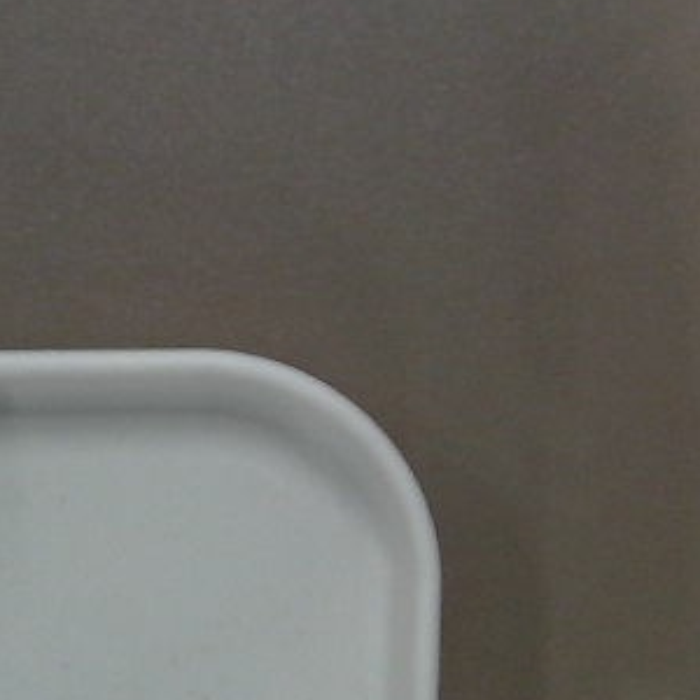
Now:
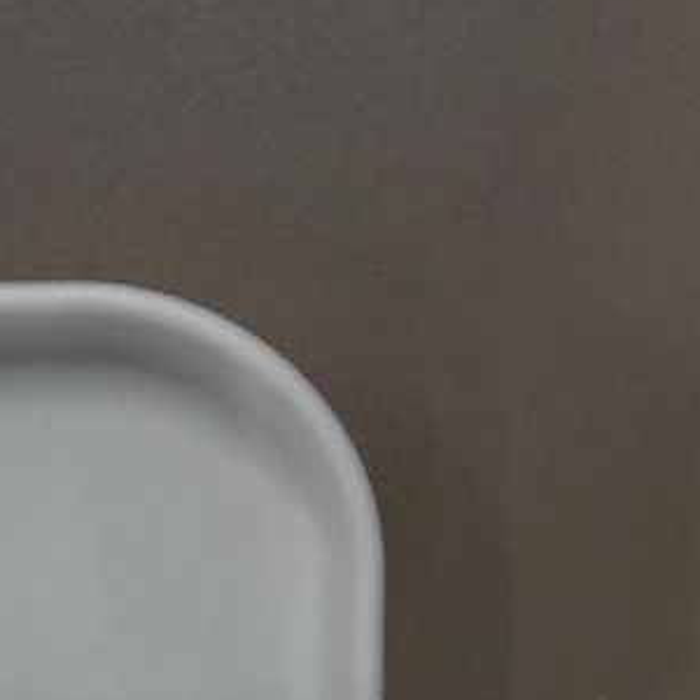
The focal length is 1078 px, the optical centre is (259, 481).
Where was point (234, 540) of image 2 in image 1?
[366, 552]
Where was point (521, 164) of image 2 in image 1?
[608, 254]
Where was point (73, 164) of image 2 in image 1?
[251, 248]
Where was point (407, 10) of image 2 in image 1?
[520, 133]
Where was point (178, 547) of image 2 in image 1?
[321, 557]
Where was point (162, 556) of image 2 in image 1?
[307, 564]
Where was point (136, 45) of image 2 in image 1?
[306, 157]
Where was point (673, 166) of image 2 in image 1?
out of view
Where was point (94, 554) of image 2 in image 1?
[253, 561]
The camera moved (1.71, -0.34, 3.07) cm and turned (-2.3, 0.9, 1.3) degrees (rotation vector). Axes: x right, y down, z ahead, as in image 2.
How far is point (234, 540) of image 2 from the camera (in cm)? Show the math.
Match in image 1: (366, 552)
Lens distortion: small
Corrected for the turn = (366, 552) rotated by (2.3, -0.9, -1.3) degrees = (350, 506)
Disparity in x = 350 - 234 = 116 px
Pixels from centre = 350 - 259 = 91 px
Depth = (focal length × move right - pixels from centre × move ahead) / disparity = (1078 × 1.71 - 91 × 3.07) / 116 = (1843.38 - 279.37) / 116 = 1564.01 / 116 = 13.5 cm
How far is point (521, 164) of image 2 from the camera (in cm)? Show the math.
Match in image 1: (608, 254)
Lens distortion: small
Corrected for the turn = (608, 254) rotated by (2.3, -0.9, -1.3) degrees = (587, 202)
Disparity in x = 587 - 521 = 66 px
Pixels from centre = 587 - 259 = 328 px
Depth = (focal length × move right - pixels from centre × move ahead) / disparity = (1078 × 1.71 - 328 × 3.07) / 66 = (1843.38 - 1006.96) / 66 = 836.42 / 66 = 12.7 cm
